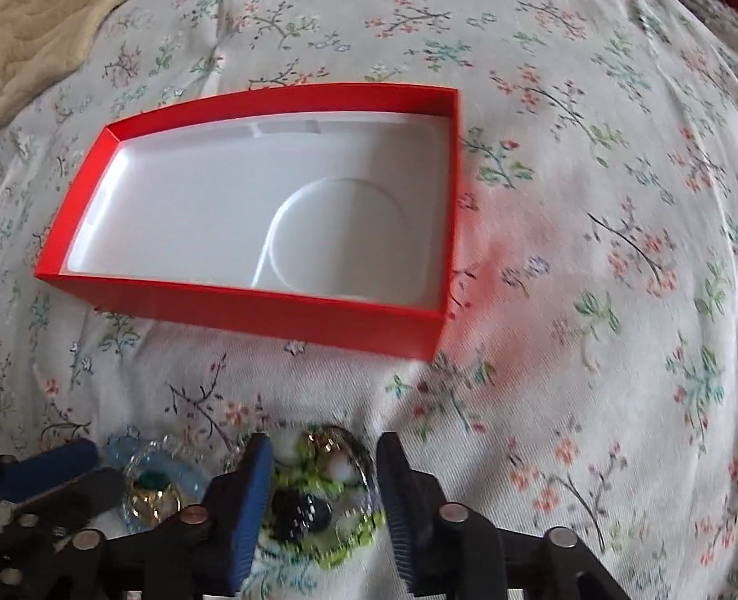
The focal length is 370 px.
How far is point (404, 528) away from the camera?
7.5 cm

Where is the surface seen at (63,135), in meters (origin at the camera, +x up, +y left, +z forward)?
(0.196, 0.316, 0.269)

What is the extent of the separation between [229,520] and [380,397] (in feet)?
0.296

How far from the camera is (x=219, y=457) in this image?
0.149 metres

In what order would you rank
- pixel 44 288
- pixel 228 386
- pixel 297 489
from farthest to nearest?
pixel 44 288 → pixel 228 386 → pixel 297 489

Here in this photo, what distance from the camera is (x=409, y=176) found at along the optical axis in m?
0.140

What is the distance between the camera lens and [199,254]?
14.3 cm

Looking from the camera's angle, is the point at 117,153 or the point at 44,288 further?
the point at 44,288

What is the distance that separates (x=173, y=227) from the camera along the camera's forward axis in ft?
0.489

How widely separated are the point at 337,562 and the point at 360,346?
95 millimetres

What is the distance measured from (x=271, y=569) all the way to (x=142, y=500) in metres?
0.076

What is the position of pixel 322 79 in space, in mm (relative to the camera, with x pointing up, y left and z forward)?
(147, 26, 213)

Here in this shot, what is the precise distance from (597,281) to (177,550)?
18.6cm

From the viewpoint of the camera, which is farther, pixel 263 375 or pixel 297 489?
pixel 263 375

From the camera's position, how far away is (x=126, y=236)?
0.151 metres

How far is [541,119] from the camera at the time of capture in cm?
18.4

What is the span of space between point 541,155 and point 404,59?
0.110 meters

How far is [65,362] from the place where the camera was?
17.1 centimetres

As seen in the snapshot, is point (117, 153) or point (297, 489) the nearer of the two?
point (297, 489)

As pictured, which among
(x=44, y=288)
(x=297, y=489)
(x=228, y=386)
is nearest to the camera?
(x=297, y=489)

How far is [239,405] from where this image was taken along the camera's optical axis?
0.155 meters

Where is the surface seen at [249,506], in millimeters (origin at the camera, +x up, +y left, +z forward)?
(-51, 29, 78)

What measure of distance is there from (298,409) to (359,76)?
0.203 meters
